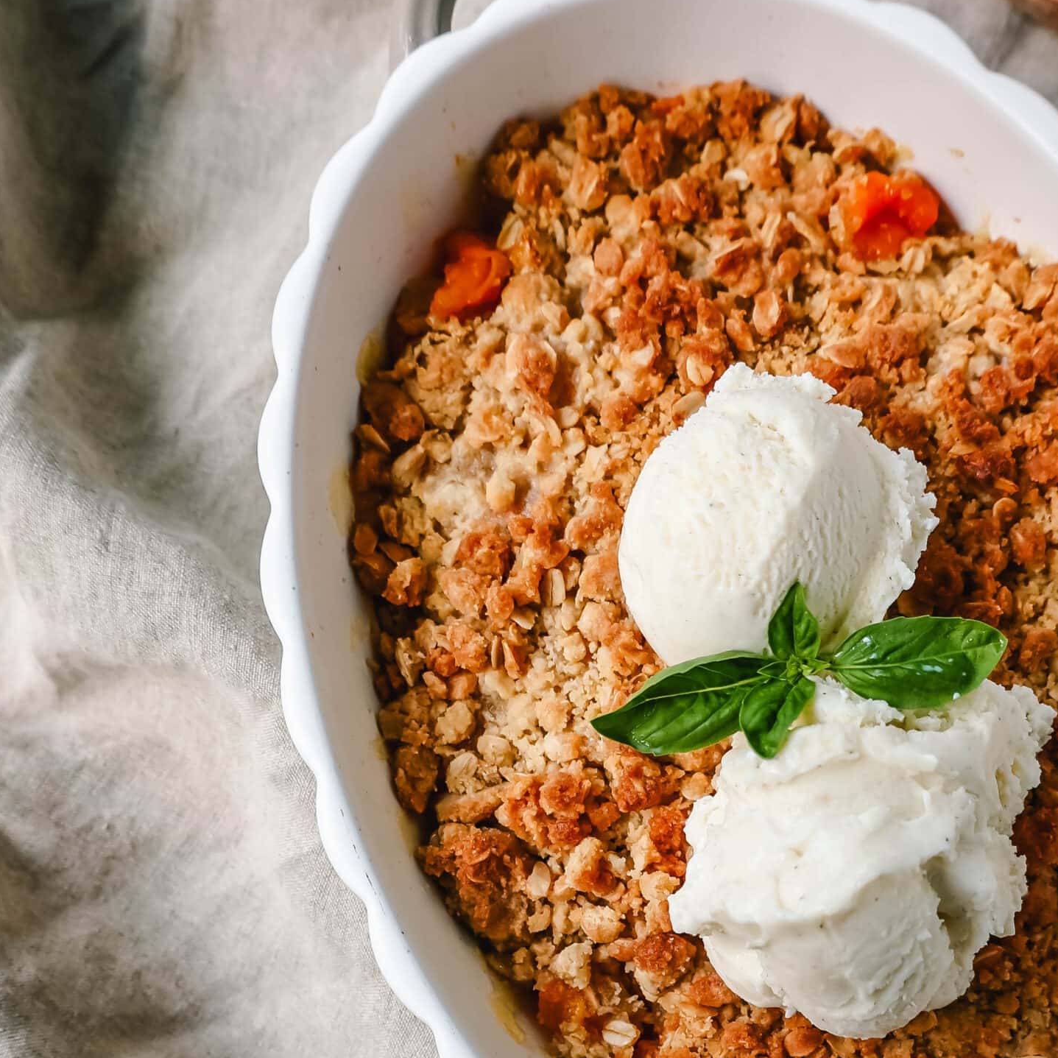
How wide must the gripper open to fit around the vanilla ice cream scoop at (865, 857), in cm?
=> 7.5 centimetres
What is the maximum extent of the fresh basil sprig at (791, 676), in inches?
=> 3.0 inches
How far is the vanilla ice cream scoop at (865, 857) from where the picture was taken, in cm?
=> 33.9 centimetres
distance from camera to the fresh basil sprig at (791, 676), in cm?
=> 35.6 centimetres
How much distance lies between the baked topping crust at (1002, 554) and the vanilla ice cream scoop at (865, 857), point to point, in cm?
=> 7.7 centimetres
